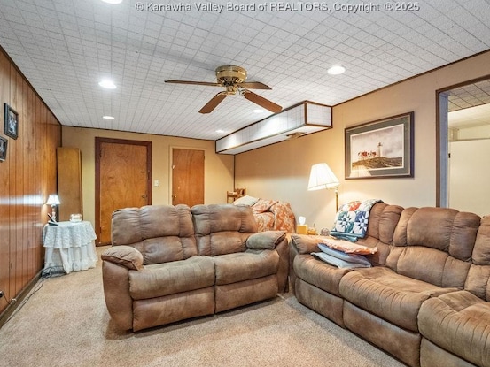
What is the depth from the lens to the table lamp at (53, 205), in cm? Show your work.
Opposite edges: (56, 193), (51, 220)
True size parallel to the image plane: about 38.7 cm
Size in pixels = sqrt((56 - 51)^2 + (220 - 193)^2) = 27 px
Focal length: about 280 px
Distance = focal length * true size / size in pixels = 280 * 38.7 / 27 = 401.3 cm
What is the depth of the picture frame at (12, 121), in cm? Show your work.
Opposite edges: (11, 106), (11, 138)
True size parallel to the image plane: about 29.6 cm
Size in pixels = 138 - 106 = 32 px
Distance = focal length * true size / size in pixels = 280 * 29.6 / 32 = 259.0 cm
